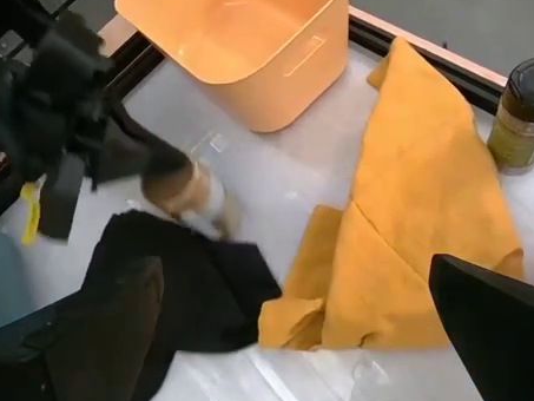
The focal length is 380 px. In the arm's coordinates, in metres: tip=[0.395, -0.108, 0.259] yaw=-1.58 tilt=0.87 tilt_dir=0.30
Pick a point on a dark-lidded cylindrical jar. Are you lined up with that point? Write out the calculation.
Dark-lidded cylindrical jar: pixel (532, 112)
Where the gripper would land if lowered vertically: (377, 348)
Offset right in the picture ≈ 0.134 m
Offset up in the picture ≈ 0.148 m
Picture right, in the arm's axes = (cos(yaw), sin(yaw)) = (cos(-1.58), sin(-1.58)) = (-0.009, -1.000)
Picture up, in the arm's axes = (-sin(yaw), cos(yaw)) = (1.000, -0.009)
Move = offset right × picture right + offset up × picture up = 0.134 × (-0.009, -1.000) + 0.148 × (1.000, -0.009) = (0.147, -0.135) m
New position = tip + move = (0.395, -0.108) + (0.147, -0.135) = (0.542, -0.243) m
Length of the move = √(0.147² + (-0.135)²) = 0.200 m
Lined up (within 0.02 m)? 0.200 ≥ 0.02, so no
